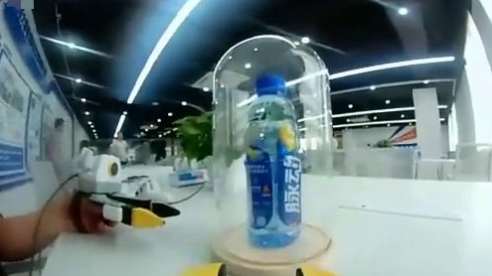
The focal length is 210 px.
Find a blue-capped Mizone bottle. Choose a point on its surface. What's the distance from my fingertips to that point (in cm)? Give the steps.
Where the fingertips would meet: pixel (279, 251), depth: about 12.8 cm
Blue-capped Mizone bottle: pixel (274, 164), depth: about 23.1 cm
Ahead = object depth - fingertip depth = 23.1 - 12.8 = 10.3 cm
Right of the fingertips: about 0.3 cm
Down from the fingertips: about -5.6 cm
Straight-line distance = sqrt(ahead^2 + right^2 + down^2) = sqrt(10.3^2 + 0.3^2 + (-5.6)^2) = 11.7 cm
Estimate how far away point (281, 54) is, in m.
0.22
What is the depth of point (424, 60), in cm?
261.7
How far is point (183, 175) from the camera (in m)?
0.86
